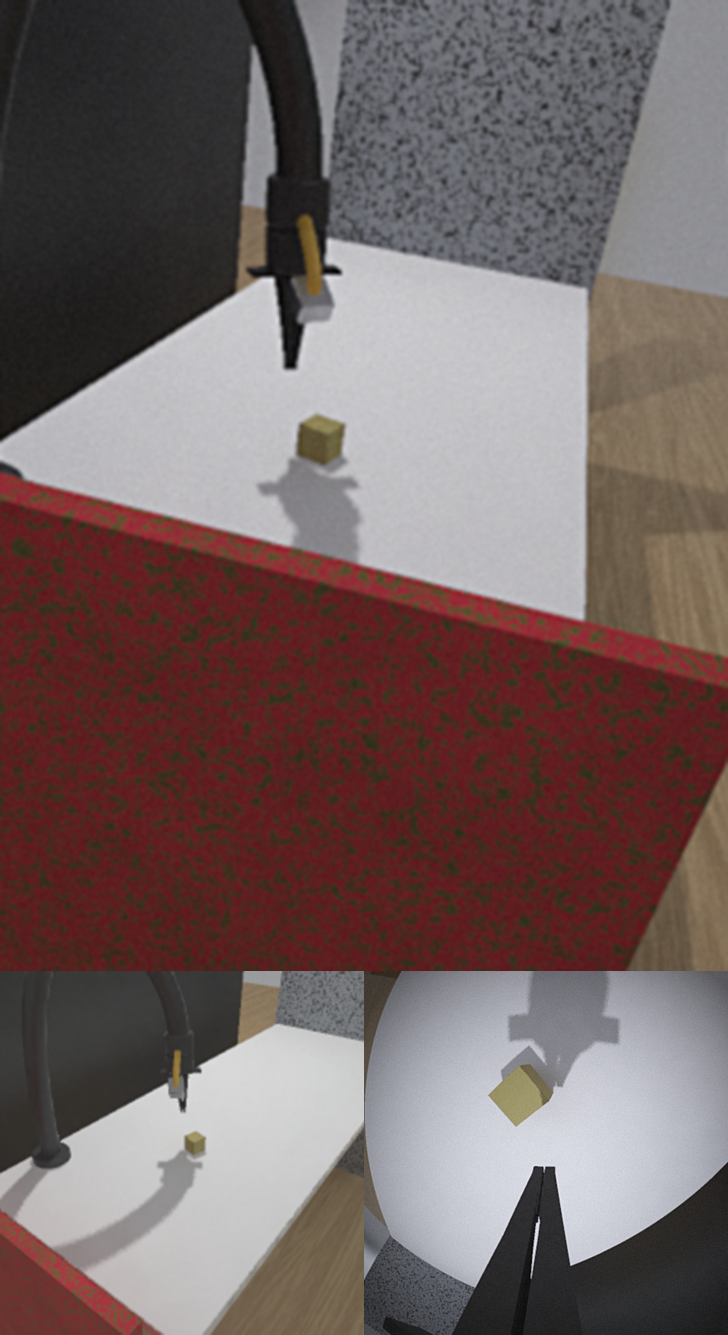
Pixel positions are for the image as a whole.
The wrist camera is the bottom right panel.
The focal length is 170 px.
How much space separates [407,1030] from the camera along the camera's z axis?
13.8 cm

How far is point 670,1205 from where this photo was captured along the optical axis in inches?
8.95

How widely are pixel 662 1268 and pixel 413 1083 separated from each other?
2.165 ft

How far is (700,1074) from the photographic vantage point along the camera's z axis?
12.6cm

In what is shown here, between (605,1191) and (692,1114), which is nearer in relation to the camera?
(692,1114)

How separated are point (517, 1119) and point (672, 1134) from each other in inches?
7.06

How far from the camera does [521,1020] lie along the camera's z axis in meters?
0.13

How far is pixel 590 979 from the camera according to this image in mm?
101

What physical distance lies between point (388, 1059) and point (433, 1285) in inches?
40.37

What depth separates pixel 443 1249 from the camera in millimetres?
453

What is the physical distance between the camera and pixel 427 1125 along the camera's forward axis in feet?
0.69

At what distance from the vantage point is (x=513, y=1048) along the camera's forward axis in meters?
0.15

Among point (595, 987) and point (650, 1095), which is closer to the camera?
point (595, 987)

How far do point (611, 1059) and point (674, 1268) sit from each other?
497 mm

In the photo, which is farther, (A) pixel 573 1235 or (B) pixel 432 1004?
(A) pixel 573 1235

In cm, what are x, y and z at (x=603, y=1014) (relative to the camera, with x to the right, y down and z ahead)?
(5.2, -13.1, 12.0)

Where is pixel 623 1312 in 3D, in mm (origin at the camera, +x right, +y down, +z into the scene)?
(213, 459, 310)

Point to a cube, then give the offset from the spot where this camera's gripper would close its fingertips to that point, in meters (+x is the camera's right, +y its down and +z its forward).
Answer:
[521,1094], offset (-0.020, -0.060, 0.025)
